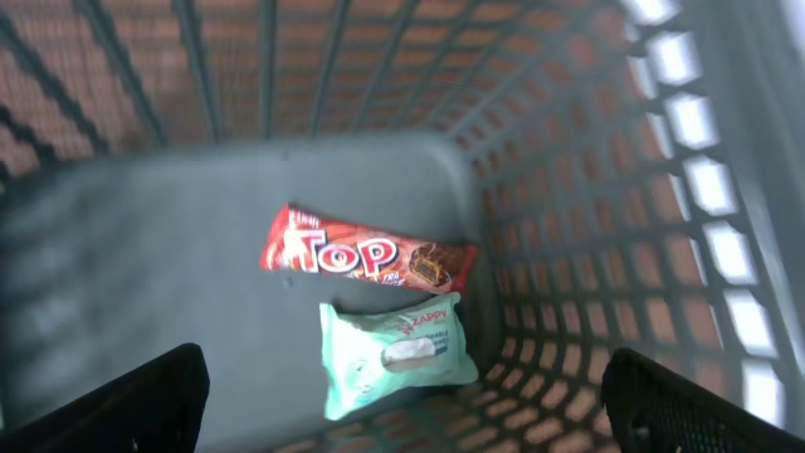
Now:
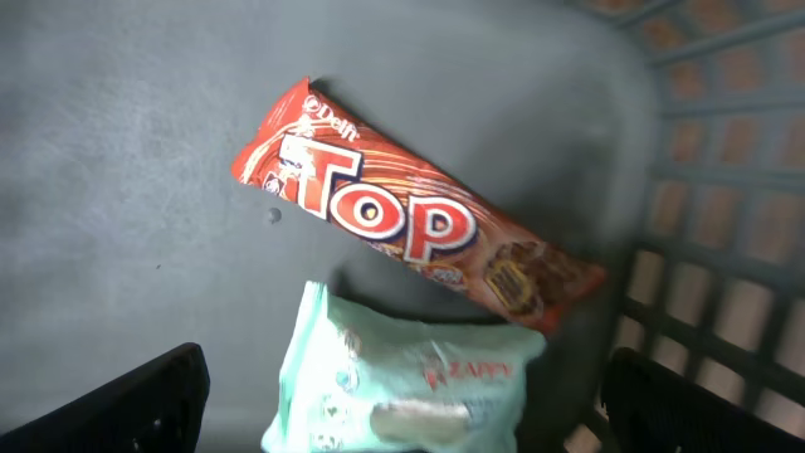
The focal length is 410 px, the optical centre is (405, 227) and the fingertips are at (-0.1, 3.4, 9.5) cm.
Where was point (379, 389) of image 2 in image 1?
[380, 344]
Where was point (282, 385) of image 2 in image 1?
[326, 369]
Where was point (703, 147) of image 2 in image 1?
[485, 168]
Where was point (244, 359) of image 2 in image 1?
[297, 371]
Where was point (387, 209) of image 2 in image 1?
[347, 253]
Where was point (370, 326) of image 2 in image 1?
[363, 319]
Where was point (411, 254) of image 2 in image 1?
[369, 271]
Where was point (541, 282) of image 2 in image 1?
[442, 262]
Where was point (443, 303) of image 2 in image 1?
[397, 297]
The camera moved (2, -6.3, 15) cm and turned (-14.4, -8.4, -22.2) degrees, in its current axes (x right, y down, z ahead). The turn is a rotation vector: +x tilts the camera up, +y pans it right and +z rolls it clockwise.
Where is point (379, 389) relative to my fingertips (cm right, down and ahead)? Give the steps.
Match in image 1: (380, 344)
Lens distortion: small
With the camera's turn undone = (380, 344) rotated by (14.4, 8.4, 22.2) degrees = (417, 234)
Disparity in y = 234 - 389 = -155 px
Pixels from centre = 234 - 227 = 7 px
Depth = (focal length × move down - pixels from centre × move ahead) / disparity = (410 × (-6.3) - 7 × 15) / (-155) = (-2583 - 105) / (-155) = -2688 / (-155) = 17.3 cm
Right of the camera = (x - centre x) × depth / focal length = (379 - 405) × 17.3 / 410 = -1.1 cm
Down from the camera = (y - centre y) × depth / focal length = (389 - 227) × 17.3 / 410 = 6.8 cm
Offset = (right, down, depth) - fingertips = (-1.1, 6.8, 17.3) - (-0.1, 3.4, 9.5) = (-1.0, 3.4, 7.8) cm
Between the fingers? no
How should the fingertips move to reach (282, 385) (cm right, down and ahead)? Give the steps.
Match in image 1: (326, 369)
Lens distortion: small
With the camera's turn undone = (326, 369) rotated by (14.4, 8.4, 22.2) degrees = (363, 235)
Disparity in y = 235 - 385 = -150 px
Pixels from centre = 235 - 227 = 8 px
Depth = (focal length × move down - pixels from centre × move ahead) / disparity = (410 × (-6.3) - 8 × 15) / (-150) = (-2583 - 120) / (-150) = -2703 / (-150) = 18.0 cm
Right of the camera = (x - centre x) × depth / focal length = (282 - 405) × 18.0 / 410 = -5.4 cm
Down from the camera = (y - centre y) × depth / focal length = (385 - 227) × 18.0 / 410 = 6.9 cm
Offset = (right, down, depth) - fingertips = (-5.4, 6.9, 18.0) - (-0.1, 3.4, 9.5) = (-5.3, 3.5, 8.5) cm
Between the fingers? no
